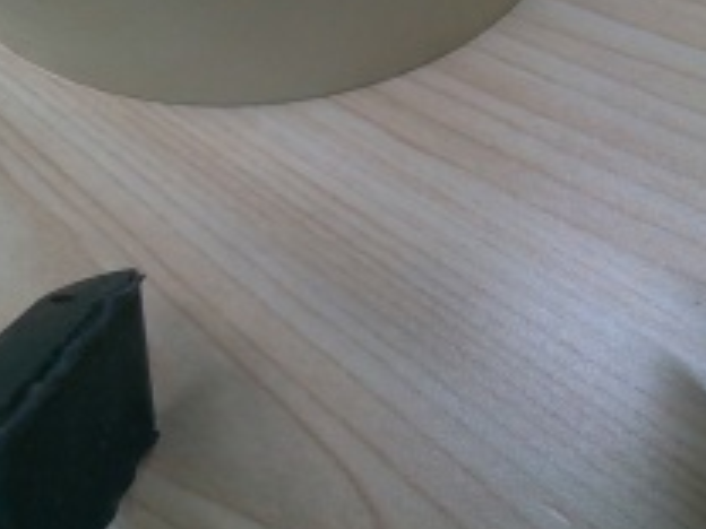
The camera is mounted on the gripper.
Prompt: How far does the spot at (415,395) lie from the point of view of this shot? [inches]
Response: approximately 4.1in

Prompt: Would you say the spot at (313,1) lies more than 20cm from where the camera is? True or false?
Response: false

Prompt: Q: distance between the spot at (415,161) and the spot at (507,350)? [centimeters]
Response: approximately 3.6cm

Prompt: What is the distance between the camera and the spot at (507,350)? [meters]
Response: approximately 0.106m

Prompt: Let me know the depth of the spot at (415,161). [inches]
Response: approximately 4.8in

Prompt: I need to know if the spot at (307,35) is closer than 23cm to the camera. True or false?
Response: true

